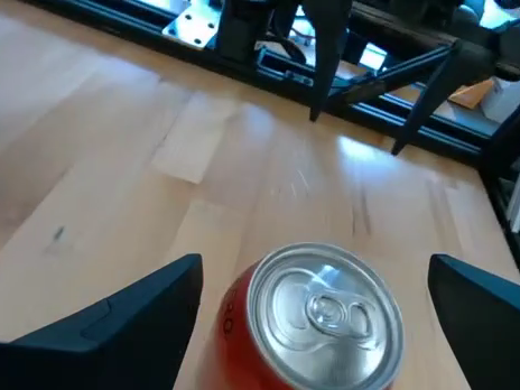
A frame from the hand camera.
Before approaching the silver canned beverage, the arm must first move zero centimetres to the left and two centimetres down.
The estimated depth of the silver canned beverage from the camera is eleven centimetres.
